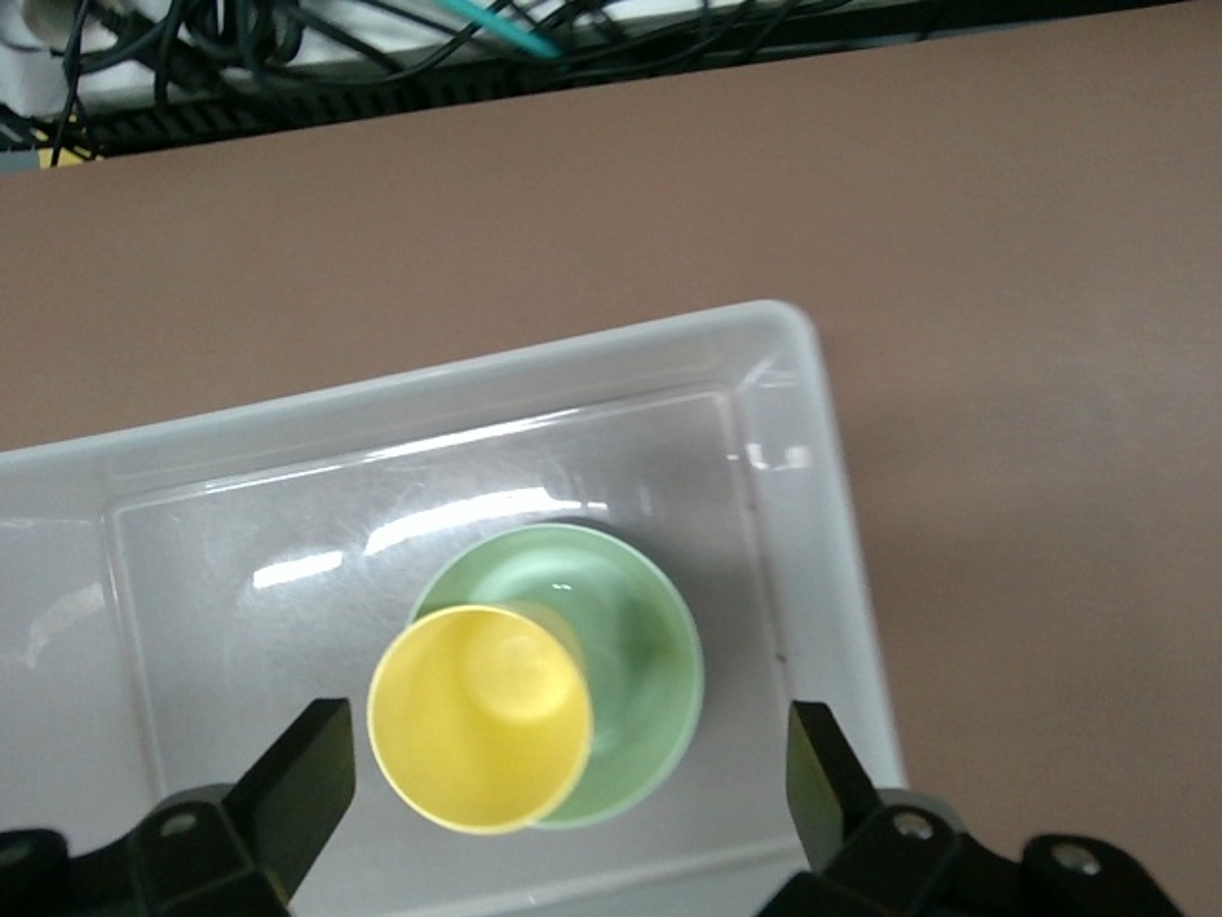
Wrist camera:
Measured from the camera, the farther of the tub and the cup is the cup.
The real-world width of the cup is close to 3.1 in.
